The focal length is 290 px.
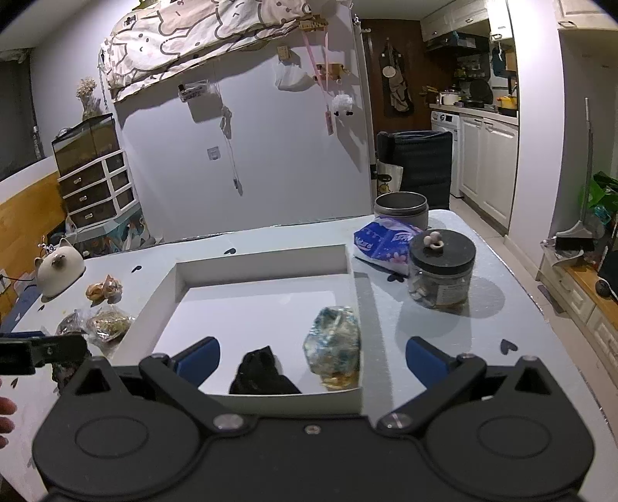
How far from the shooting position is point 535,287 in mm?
1336

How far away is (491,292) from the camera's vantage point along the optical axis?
0.38 meters

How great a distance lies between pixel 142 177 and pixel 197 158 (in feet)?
1.08

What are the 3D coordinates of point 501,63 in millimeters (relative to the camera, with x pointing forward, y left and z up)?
(1621, -1642, 1799)

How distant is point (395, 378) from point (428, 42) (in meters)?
3.35

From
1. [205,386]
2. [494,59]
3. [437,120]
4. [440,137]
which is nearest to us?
[205,386]

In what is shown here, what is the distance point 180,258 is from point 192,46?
915 mm

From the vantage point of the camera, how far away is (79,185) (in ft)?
3.12

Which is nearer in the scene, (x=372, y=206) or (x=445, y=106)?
(x=372, y=206)

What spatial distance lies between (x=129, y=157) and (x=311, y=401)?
1.42 metres

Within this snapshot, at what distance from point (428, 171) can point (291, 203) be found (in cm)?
65.8

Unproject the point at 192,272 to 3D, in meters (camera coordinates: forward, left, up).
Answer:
(0.499, 0.225, -0.008)

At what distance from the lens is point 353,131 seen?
1090mm

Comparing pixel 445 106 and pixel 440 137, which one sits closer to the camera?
pixel 440 137

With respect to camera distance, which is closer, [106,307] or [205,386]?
[205,386]

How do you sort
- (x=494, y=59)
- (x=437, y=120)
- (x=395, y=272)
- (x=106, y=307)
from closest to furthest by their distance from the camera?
1. (x=395, y=272)
2. (x=106, y=307)
3. (x=494, y=59)
4. (x=437, y=120)

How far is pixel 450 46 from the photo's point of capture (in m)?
1.87

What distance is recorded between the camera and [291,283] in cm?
47.3

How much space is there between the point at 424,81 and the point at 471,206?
1.55 m

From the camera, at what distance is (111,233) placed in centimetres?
102.9

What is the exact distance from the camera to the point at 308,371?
1.061 feet

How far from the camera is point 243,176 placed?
120.2 centimetres

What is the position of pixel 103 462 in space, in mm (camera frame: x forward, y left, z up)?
(36, 43, -40)
